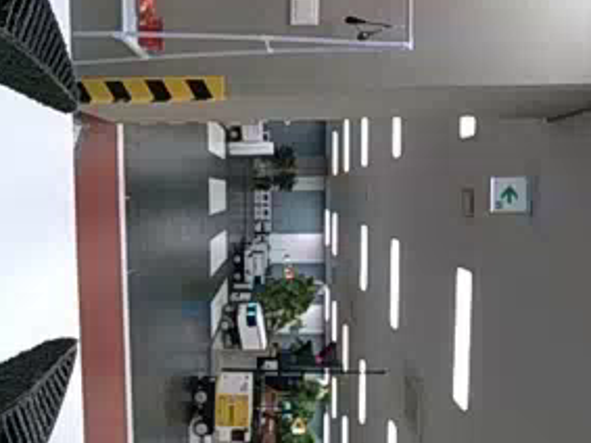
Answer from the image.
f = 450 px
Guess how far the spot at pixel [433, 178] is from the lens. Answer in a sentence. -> That's 5.03 m.
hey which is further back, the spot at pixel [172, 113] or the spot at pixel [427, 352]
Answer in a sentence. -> My answer is the spot at pixel [427, 352].
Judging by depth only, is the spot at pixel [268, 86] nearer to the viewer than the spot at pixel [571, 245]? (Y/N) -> Y
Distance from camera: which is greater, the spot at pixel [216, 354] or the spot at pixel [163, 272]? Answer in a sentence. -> The spot at pixel [216, 354] is further away.
